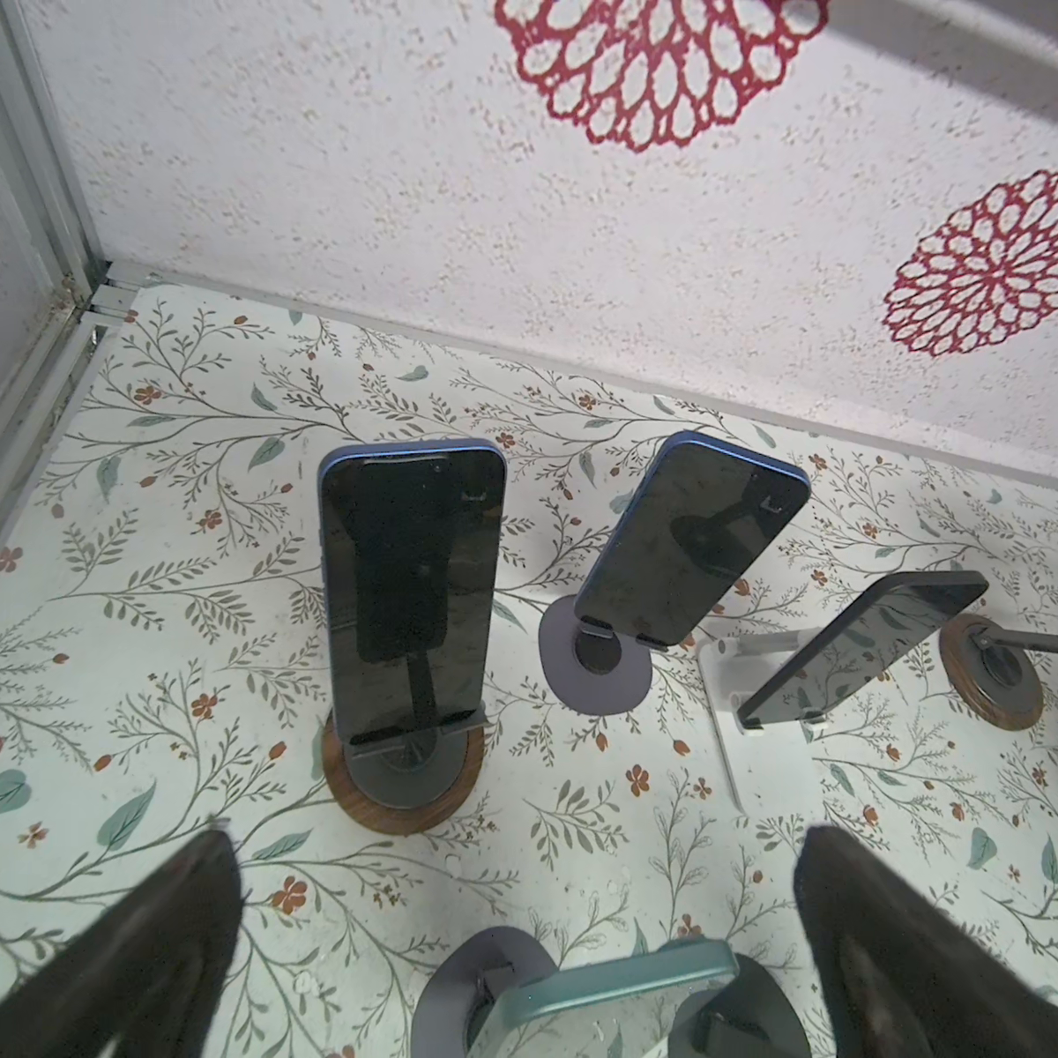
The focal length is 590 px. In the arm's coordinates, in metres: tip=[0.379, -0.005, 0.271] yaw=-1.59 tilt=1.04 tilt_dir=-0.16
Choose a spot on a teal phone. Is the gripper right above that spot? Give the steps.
Teal phone: pixel (599, 1011)
Spot straight below the gripper: (400, 907)
Gap right in the image ≈ 0.044 m
Gap up in the image ≈ -0.026 m
Image right, in the arm's axes = (cos(yaw), sin(yaw)) = (cos(-1.59), sin(-1.59)) = (-0.019, -1.000)
Image up, in the arm's axes = (-sin(yaw), cos(yaw)) = (1.000, -0.019)
Move = gap right * image right + gap up * image up = 0.044 * (-0.019, -1.000) + (-0.026) * (1.000, -0.019) = (-0.027, -0.044) m
New position = tip + move = (0.379, -0.005) + (-0.027, -0.044) = (0.352, -0.049) m
Length of the move = sqrt((-0.027)^2 + (-0.044)^2) = 0.052 m
Lined up (within 0.02 m)? 0.052 >= 0.02, so no
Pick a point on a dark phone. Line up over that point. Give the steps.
Dark phone: pixel (411, 501)
Spot straight below the gripper: (400, 907)
Gap right in the image ≈ -0.022 m
Gap up in the image ≈ 0.119 m
Image right, in the arm's axes = (cos(yaw), sin(yaw)) = (cos(-1.59), sin(-1.59)) = (-0.019, -1.000)
Image up, in the arm's axes = (-sin(yaw), cos(yaw)) = (1.000, -0.019)
Move = gap right * image right + gap up * image up = -0.022 * (-0.019, -1.000) + 0.119 * (1.000, -0.019) = (0.119, 0.020) m
New position = tip + move = (0.379, -0.005) + (0.119, 0.020) = (0.498, 0.015) m
Length of the move = sqrt(0.119^2 + 0.020^2) = 0.121 m
Already lined up (within 0.02 m)? 0.121 >= 0.02, so no
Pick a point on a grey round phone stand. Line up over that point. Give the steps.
Grey round phone stand: pixel (599, 670)
Spot straight below the gripper: (400, 907)
Gap right in the image ≈ 0.119 m
Gap up in the image ≈ 0.129 m
Image right, in the arm's axes = (cos(yaw), sin(yaw)) = (cos(-1.59), sin(-1.59)) = (-0.019, -1.000)
Image up, in the arm's axes = (-sin(yaw), cos(yaw)) = (1.000, -0.019)
Move = gap right * image right + gap up * image up = 0.119 * (-0.019, -1.000) + 0.129 * (1.000, -0.019) = (0.127, -0.121) m
New position = tip + move = (0.379, -0.005) + (0.127, -0.121) = (0.506, -0.126) m
Length of the move = sqrt(0.127^2 + (-0.121)^2) = 0.175 m
Already lined up (within 0.02 m)? 0.175 >= 0.02, so no
